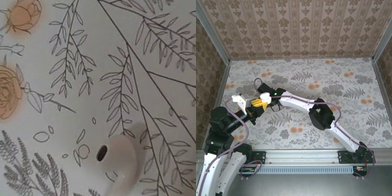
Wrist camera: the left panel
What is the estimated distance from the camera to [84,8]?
15.3 centimetres

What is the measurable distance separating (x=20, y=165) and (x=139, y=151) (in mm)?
62

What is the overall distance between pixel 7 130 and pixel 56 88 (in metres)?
0.035

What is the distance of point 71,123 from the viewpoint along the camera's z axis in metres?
0.149

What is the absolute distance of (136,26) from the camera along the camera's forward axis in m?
0.138

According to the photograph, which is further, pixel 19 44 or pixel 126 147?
pixel 19 44

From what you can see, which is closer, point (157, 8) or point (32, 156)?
point (157, 8)

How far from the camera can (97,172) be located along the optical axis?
0.140 m

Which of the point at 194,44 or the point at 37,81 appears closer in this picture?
the point at 194,44

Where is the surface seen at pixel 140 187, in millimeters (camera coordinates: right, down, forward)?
(17, 36, 129)

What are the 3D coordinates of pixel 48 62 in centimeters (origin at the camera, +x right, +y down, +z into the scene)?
(-2.2, -1.6, 16.0)

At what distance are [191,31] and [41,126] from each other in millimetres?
79

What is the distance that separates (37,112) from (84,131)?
0.027 m

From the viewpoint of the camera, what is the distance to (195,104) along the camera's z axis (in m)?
0.122

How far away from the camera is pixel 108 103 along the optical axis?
0.141 m

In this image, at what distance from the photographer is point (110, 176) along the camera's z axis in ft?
0.449

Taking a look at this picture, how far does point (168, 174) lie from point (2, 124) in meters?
0.087

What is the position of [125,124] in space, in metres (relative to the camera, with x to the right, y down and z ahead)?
(0.011, 0.011, 0.136)

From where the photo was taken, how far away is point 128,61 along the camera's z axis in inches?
5.45

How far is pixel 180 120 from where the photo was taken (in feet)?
0.408
